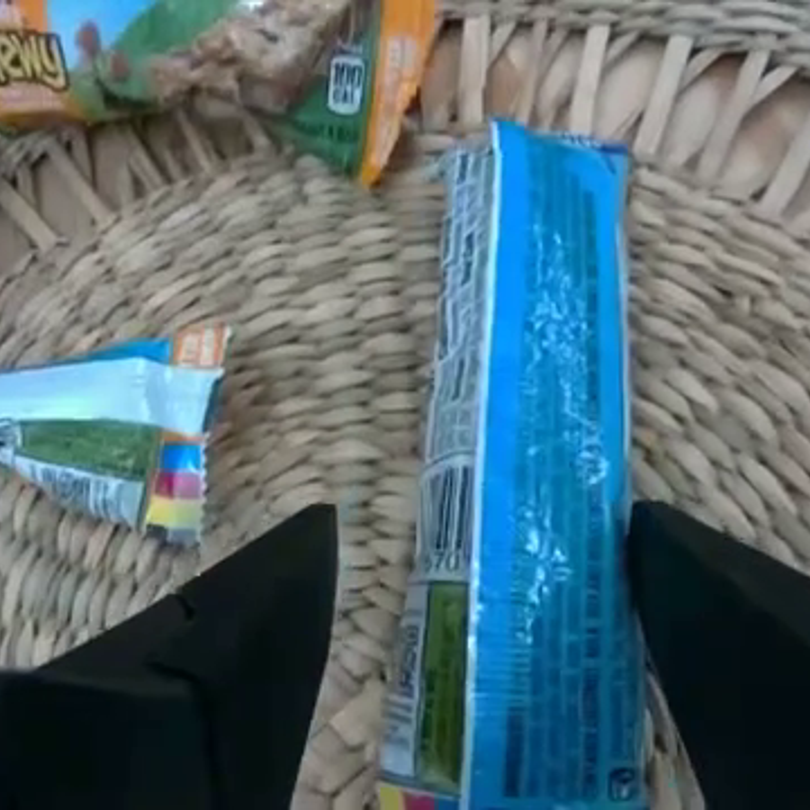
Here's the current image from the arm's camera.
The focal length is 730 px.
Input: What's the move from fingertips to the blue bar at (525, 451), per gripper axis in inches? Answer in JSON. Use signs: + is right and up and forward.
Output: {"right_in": 0.2, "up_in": 0.5, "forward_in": 0.1}
